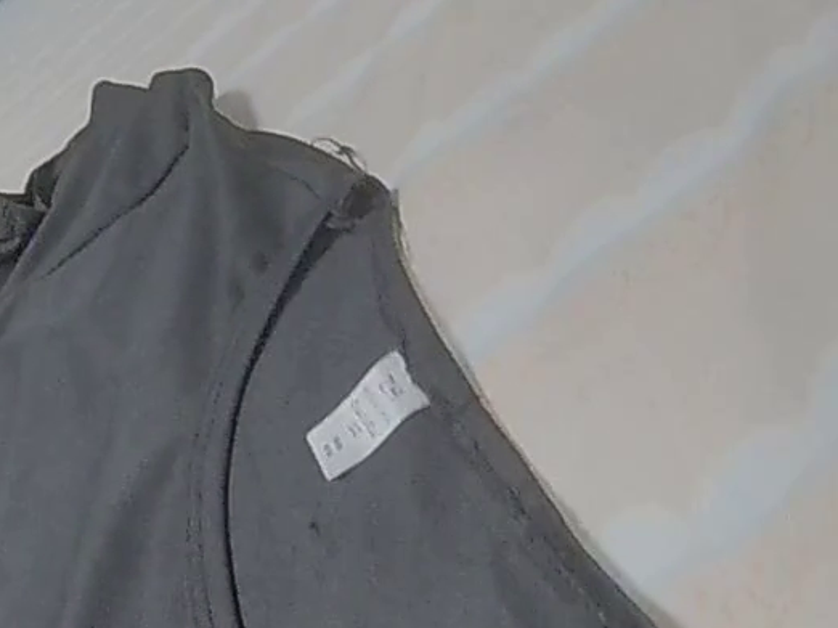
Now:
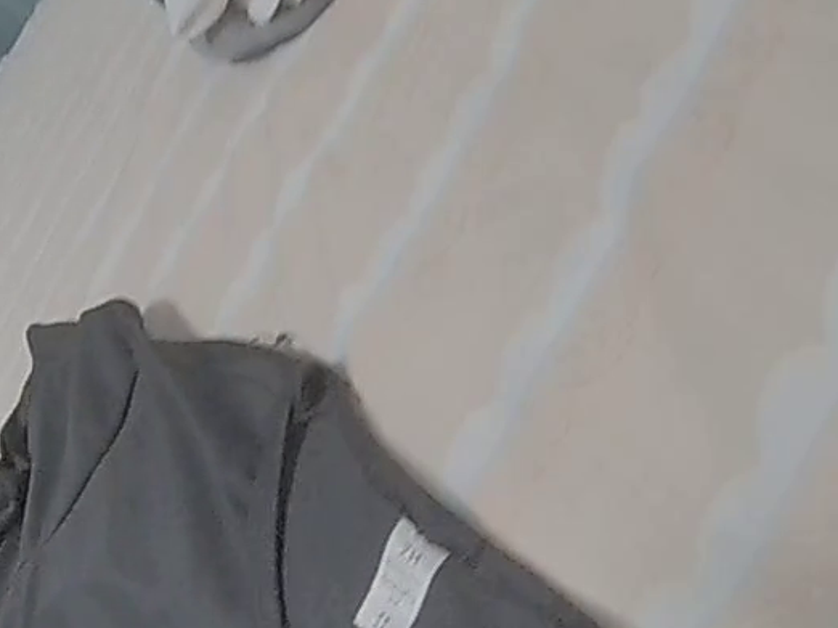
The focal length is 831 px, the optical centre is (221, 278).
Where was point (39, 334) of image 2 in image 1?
[106, 91]
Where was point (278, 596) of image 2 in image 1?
[240, 389]
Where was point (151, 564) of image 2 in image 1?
[126, 326]
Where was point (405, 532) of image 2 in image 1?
[393, 366]
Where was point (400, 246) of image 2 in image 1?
[501, 97]
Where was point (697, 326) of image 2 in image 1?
[787, 261]
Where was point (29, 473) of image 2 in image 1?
[45, 215]
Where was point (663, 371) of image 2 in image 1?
[733, 294]
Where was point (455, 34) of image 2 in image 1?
out of view
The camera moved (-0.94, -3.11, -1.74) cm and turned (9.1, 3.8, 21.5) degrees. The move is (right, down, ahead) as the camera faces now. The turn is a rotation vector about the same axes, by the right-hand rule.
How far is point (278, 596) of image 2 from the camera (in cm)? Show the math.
Same point in image 1: (240, 389)
Lens distortion: too large to triangulate
Estimated depth ≈ 25.0 cm
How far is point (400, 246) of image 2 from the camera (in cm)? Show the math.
Same point in image 1: (501, 97)
Lens distortion: too large to triangulate
Estimated depth ≈ 28.1 cm
